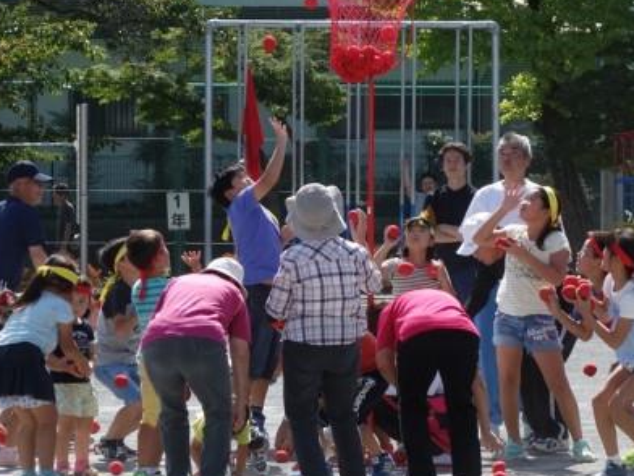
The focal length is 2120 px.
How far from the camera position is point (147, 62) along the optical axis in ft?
143

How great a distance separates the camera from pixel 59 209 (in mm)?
31307

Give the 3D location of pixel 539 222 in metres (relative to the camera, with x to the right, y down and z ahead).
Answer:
(1.35, -0.09, 12.85)

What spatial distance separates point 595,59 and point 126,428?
31609 millimetres

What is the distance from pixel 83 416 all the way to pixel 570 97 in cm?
3014

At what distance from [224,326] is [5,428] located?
2.79 metres

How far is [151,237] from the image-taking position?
12043 millimetres

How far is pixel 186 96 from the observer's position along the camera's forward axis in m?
44.2

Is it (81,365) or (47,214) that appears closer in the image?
(81,365)

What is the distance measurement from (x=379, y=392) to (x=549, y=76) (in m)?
31.0

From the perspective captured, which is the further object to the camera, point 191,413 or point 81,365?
point 191,413

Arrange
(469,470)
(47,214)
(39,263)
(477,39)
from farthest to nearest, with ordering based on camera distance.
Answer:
1. (477,39)
2. (47,214)
3. (39,263)
4. (469,470)

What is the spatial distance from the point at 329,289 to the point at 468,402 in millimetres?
1092

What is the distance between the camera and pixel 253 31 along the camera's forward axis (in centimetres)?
4489

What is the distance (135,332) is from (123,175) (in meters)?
23.5

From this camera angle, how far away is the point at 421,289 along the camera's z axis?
12979 millimetres

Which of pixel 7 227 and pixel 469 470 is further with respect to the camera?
pixel 7 227

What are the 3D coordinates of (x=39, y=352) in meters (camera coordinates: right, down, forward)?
(-1.51, 0.62, 11.60)

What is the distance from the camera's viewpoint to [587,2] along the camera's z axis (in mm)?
42605

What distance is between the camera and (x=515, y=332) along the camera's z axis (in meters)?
13.0

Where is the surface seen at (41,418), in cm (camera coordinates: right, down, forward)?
(-149, 97, 1146)

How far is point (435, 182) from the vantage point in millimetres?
26752

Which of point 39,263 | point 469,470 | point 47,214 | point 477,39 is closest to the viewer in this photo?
point 469,470
